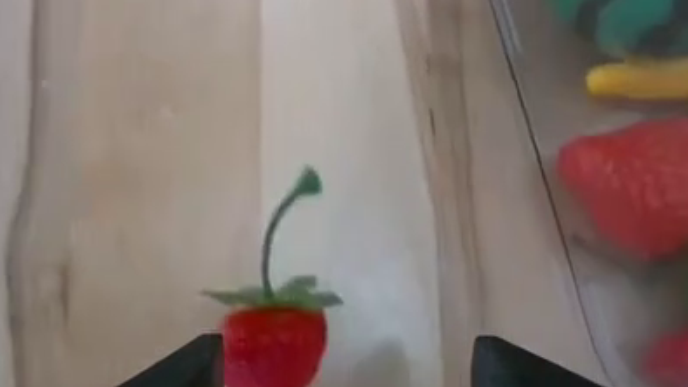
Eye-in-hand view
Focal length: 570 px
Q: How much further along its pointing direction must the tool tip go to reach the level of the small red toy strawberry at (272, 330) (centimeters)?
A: 0.7 centimeters
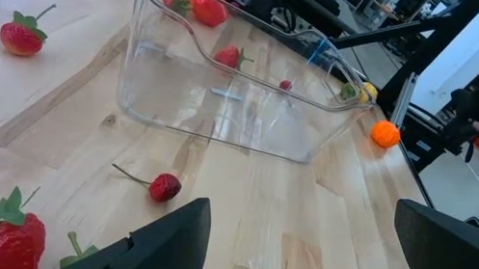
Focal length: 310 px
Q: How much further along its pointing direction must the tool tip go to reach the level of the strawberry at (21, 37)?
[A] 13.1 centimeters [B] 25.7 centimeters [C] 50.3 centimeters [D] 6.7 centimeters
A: [A] 13.1 centimeters
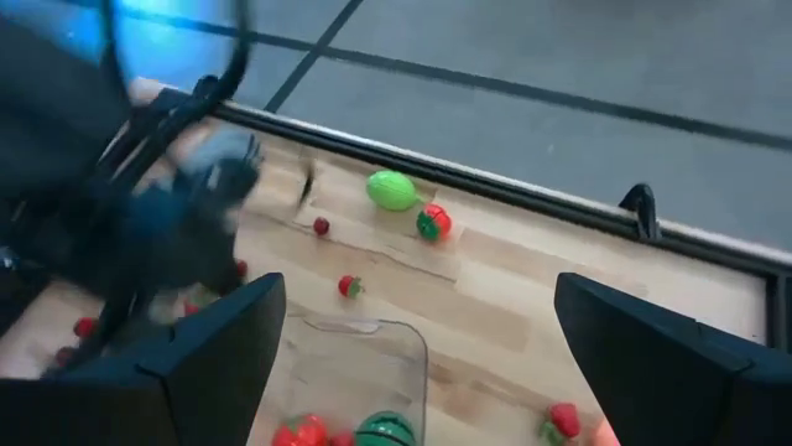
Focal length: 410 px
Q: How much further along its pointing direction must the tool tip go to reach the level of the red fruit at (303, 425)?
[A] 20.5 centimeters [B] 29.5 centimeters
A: [A] 20.5 centimeters
